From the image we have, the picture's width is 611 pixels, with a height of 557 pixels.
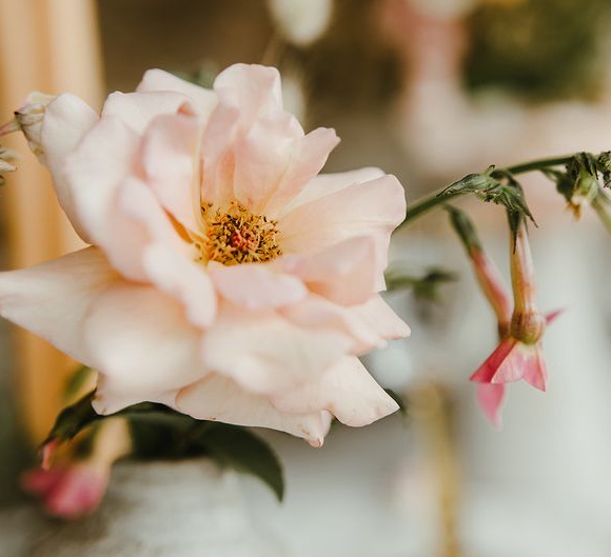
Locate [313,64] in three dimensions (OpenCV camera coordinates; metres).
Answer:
(0.01, -0.17, 0.65)

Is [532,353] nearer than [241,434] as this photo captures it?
Yes

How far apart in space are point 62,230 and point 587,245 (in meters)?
0.45

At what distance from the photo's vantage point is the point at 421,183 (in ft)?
2.61

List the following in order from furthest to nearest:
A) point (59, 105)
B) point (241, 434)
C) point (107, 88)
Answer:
point (107, 88), point (241, 434), point (59, 105)

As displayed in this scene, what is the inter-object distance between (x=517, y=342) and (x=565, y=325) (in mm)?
454

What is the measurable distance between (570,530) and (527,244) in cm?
47

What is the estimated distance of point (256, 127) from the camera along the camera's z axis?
214 mm

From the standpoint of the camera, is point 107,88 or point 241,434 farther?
point 107,88

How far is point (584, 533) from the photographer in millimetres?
623

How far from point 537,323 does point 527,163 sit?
0.18 ft

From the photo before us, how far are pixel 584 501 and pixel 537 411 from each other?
0.29 feet

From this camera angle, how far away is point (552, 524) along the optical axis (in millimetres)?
638

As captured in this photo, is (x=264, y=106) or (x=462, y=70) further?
(x=462, y=70)

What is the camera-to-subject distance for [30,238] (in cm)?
45

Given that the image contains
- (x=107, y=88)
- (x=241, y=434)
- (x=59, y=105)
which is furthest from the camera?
(x=107, y=88)

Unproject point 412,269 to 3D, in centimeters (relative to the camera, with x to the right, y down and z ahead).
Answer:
(4, 0, 33)

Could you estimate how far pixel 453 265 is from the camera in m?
0.61

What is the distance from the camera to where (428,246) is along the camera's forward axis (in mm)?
645

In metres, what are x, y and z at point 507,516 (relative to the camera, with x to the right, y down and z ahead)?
(0.17, 0.20, 0.66)

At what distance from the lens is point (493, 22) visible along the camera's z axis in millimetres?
679

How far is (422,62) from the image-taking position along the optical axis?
681 mm
